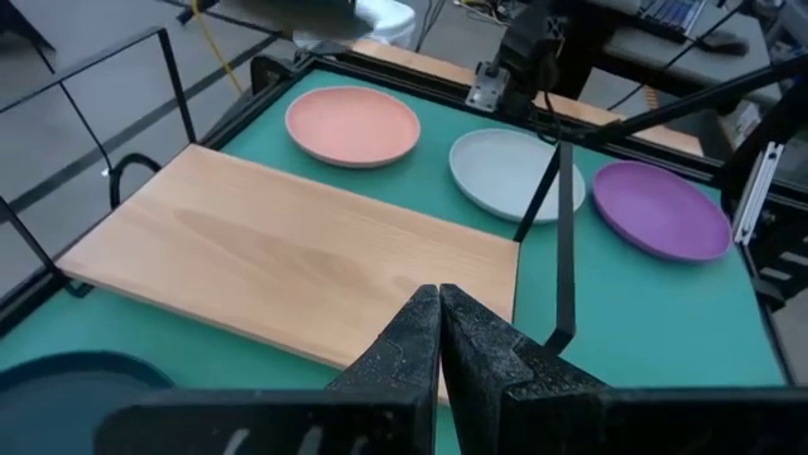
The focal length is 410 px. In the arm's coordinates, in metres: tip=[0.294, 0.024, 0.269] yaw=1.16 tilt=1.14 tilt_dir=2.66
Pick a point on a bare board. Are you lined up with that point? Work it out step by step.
Bare board: at (291, 253)
Spot straight below the gripper: below the picture
Gap right in the picture ≈ -0.090 m
Gap up in the picture ≈ 0.199 m
Picture right, in the arm's axes = (cos(yaw), sin(yaw)) = (cos(1.16), sin(1.16)) = (0.399, 0.917)
Picture up, in the arm's axes = (-sin(yaw), cos(yaw)) = (-0.917, 0.399)
Move = gap right · picture right + gap up · picture up = -0.090 · (0.399, 0.917) + 0.199 · (-0.917, 0.399) = (-0.218, -0.003) m
New position = tip + move = (0.294, 0.024) + (-0.218, -0.003) = (0.076, 0.021) m
Distance to move = √((-0.218)² + (-0.003)²) = 0.218 m
Lined up (within 0.02 m)? 0.218 ≥ 0.02, so no
